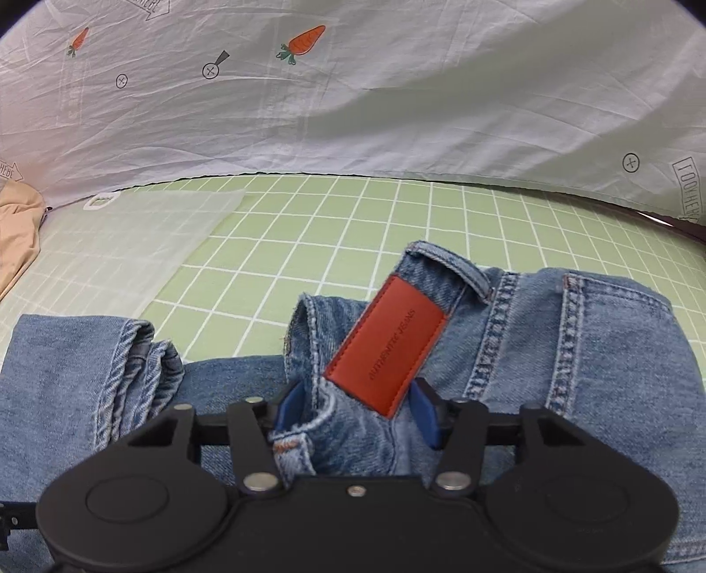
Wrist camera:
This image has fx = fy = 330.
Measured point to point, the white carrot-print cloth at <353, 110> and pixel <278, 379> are 339 mm apart.
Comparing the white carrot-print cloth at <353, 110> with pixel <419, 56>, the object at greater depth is the white carrot-print cloth at <353, 110>.
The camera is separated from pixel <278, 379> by 177 mm.
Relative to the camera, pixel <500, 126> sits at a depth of 322 mm.
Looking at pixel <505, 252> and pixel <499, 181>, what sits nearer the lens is pixel <505, 252>.
